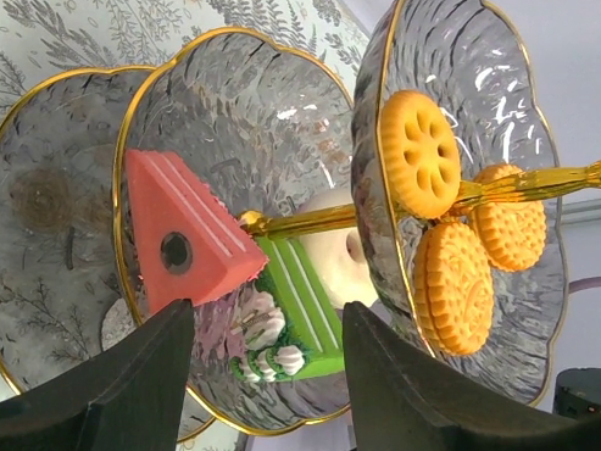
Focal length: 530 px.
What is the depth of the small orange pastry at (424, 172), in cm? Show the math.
True span ≈ 4.4 cm
Endpoints: (407, 90), (434, 218)
Span in pixels = √((434 − 407)² + (218 − 90)²) = 131 px
Distance from the camera = focal length × true span ÷ span in pixels = 530 × 4.4 ÷ 131 = 17.8 cm
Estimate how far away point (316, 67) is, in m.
0.290
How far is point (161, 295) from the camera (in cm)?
21.6
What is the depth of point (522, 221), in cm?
22.3
